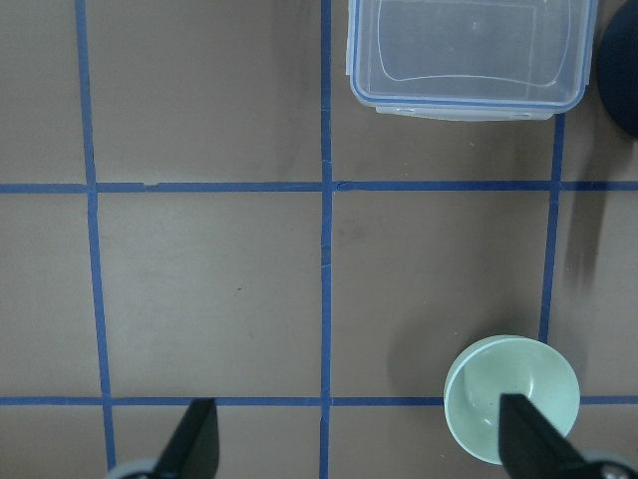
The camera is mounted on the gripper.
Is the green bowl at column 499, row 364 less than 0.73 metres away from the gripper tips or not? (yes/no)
yes
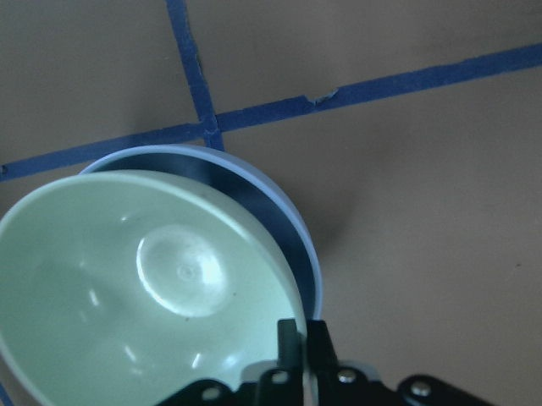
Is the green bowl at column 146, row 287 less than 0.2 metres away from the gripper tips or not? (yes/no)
yes
